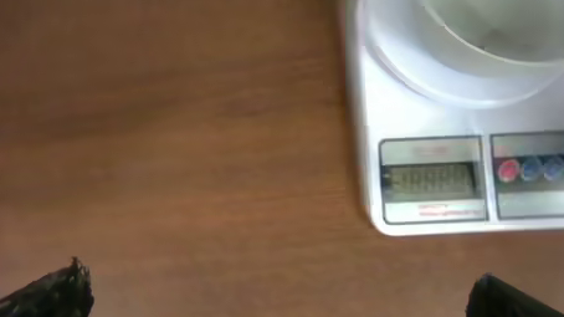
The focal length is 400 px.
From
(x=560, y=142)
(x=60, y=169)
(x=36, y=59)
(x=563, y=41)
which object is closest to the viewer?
(x=563, y=41)

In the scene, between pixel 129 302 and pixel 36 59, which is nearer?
pixel 129 302

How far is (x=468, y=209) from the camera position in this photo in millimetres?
250

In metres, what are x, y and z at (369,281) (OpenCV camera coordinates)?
(0.056, 0.079, 0.258)

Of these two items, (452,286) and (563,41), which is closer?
(563,41)

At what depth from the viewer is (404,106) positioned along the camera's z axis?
0.851 ft

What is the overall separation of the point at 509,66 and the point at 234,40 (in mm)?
185

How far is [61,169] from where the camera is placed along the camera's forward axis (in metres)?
0.282

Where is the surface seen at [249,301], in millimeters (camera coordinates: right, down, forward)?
(-21, 91, 258)

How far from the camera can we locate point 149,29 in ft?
0.999

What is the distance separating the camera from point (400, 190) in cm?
25.3

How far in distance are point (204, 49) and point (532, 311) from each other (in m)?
0.270

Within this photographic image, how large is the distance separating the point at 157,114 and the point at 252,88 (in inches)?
2.79

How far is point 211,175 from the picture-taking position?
10.91 inches

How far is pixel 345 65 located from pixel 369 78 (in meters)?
0.030

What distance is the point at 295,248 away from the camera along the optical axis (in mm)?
265

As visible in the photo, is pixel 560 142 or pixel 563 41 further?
pixel 560 142

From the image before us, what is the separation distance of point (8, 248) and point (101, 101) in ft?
0.381

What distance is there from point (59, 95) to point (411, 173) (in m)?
0.255

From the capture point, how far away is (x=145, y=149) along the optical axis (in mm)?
283

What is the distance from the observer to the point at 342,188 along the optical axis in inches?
10.72

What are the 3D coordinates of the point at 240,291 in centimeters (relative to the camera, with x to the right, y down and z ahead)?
(-2.7, 8.5, 26.0)

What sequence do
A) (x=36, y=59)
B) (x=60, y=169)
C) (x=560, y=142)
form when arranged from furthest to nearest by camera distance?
(x=36, y=59) > (x=60, y=169) > (x=560, y=142)
